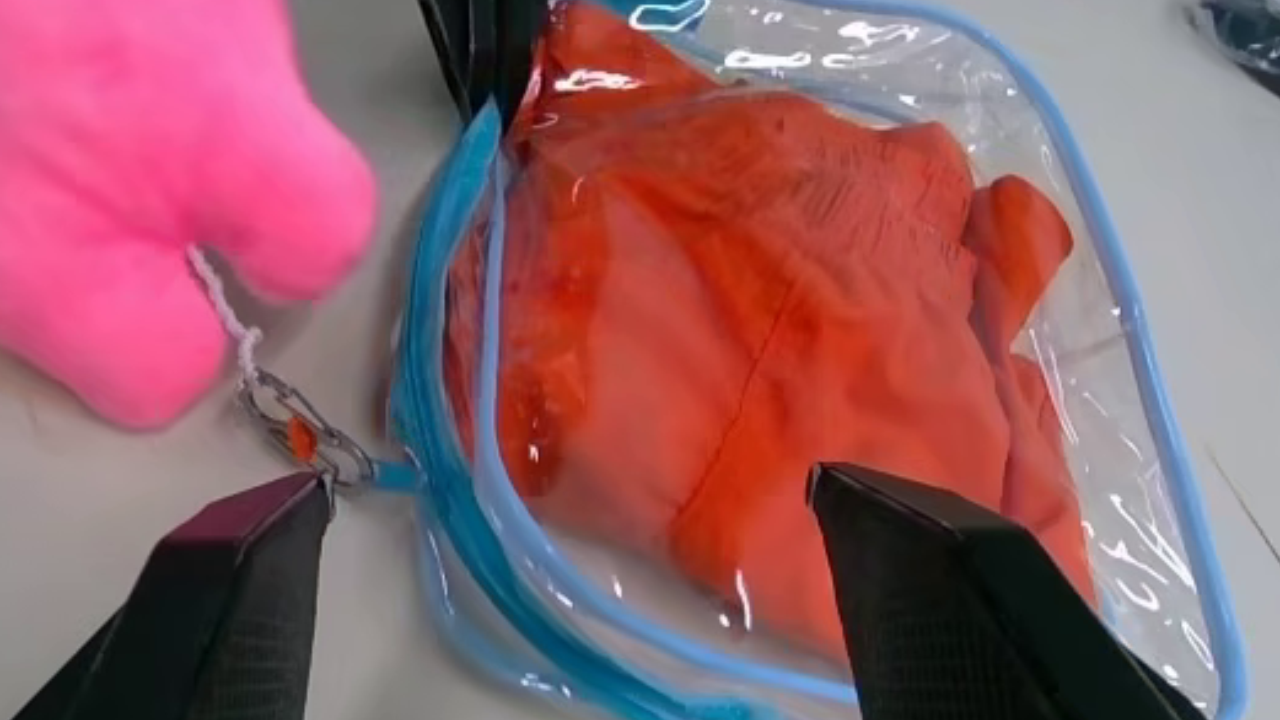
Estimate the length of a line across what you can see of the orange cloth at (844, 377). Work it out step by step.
True size ≈ 14.2 cm
Edges: (505, 259), (1059, 452)
Size in the image = √((1059 - 505)² + (452 - 259)²) = 587 px
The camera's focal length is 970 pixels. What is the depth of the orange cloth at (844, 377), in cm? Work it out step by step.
Depth = focal length × true size / size in the image = 970 × 14.2 / 587 = 23.5 cm
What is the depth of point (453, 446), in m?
0.187
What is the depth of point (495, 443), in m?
0.183
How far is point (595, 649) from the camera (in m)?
0.175
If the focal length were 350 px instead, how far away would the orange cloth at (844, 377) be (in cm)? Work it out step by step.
Depth = focal length × true size / size in the image = 350 × 14.2 / 587 = 8.5 cm
